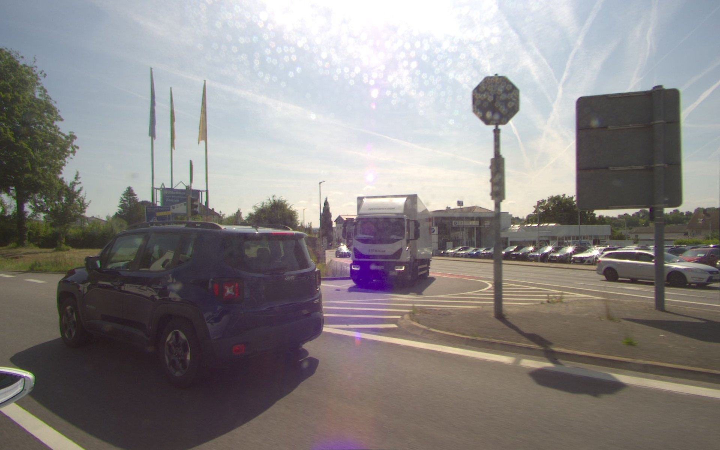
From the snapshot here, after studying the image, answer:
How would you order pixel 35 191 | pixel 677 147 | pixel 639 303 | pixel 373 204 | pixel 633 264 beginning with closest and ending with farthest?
pixel 677 147
pixel 639 303
pixel 373 204
pixel 633 264
pixel 35 191

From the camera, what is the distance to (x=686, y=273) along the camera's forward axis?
49.5ft

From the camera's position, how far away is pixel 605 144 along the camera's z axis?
9.27 m

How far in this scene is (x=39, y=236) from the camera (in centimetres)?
4222

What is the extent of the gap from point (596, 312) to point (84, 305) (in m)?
9.78

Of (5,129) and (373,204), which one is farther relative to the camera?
(5,129)

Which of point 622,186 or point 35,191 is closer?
point 622,186

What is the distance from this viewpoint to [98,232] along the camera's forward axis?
40745 mm

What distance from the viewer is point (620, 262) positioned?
17.8 meters

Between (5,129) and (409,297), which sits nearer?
(409,297)

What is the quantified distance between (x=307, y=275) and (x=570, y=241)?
83.0m

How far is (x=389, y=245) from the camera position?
43.6 ft

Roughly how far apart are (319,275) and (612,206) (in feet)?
28.5

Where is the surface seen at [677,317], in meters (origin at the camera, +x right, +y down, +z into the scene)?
(6.89, 1.79, 8.02)

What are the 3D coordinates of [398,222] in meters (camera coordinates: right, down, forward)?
(1.52, -0.38, 14.74)

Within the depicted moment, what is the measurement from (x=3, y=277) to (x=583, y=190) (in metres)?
19.1

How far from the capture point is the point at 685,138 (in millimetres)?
8719

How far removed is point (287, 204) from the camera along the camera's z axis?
138ft

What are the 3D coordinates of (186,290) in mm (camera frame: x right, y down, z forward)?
(-1709, 552, 3621)

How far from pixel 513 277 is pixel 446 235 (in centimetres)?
5813

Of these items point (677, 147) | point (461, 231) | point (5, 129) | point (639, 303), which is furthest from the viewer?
point (461, 231)

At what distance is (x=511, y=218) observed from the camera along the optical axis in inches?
3029

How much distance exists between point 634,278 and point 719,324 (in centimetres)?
1157
